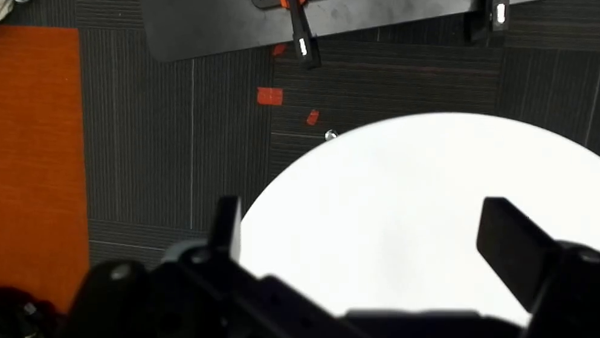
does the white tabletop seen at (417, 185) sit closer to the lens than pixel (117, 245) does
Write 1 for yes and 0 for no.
1

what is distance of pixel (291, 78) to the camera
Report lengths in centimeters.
About 125.6 cm from the camera.

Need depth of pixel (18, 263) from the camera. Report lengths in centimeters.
About 147.8 cm.

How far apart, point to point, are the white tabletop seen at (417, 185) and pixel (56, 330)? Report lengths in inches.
About 55.5 in.

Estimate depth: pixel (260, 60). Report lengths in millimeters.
Approximately 1252 mm.

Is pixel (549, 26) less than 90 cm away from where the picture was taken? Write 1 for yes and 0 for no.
0

